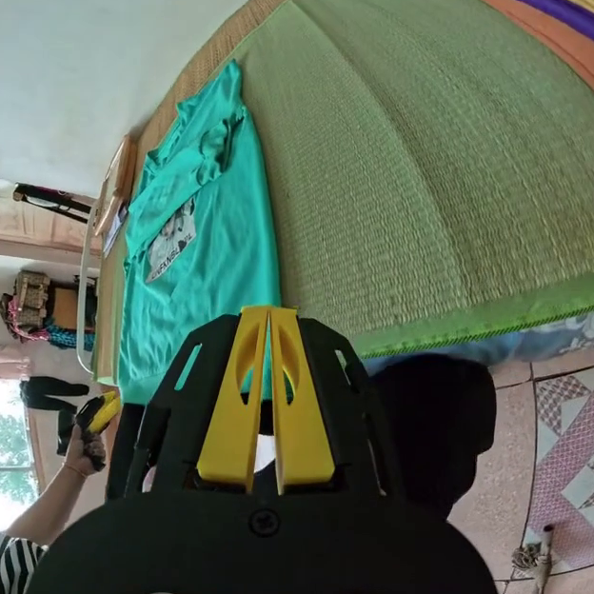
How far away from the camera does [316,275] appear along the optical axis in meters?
0.298

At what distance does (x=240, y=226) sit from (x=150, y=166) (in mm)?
624

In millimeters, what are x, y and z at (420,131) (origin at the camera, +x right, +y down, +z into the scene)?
(129, -168, 231)

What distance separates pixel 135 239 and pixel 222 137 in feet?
1.436

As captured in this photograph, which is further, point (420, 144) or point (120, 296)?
point (120, 296)

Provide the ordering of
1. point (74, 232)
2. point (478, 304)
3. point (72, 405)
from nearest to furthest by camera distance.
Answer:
point (478, 304) → point (74, 232) → point (72, 405)

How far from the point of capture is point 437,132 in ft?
0.719

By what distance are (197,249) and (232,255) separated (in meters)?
0.112

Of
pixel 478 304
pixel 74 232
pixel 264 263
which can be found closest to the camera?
pixel 478 304

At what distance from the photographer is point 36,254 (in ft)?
5.346

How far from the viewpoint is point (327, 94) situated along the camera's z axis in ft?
1.052

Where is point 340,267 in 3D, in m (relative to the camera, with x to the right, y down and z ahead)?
(0.046, -0.031, 0.280)

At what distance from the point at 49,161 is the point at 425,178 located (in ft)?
5.429

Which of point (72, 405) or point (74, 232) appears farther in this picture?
point (72, 405)

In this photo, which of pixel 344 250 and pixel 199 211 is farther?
pixel 199 211

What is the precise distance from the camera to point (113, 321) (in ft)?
2.787

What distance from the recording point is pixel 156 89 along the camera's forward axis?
80.5 cm

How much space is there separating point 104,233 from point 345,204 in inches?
49.01

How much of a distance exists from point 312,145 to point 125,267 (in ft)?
2.411

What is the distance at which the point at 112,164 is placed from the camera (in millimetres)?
1048

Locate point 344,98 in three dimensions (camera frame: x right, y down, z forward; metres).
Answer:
(0.069, -0.264, 0.301)

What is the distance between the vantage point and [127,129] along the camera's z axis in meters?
0.940

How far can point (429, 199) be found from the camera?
0.221 meters
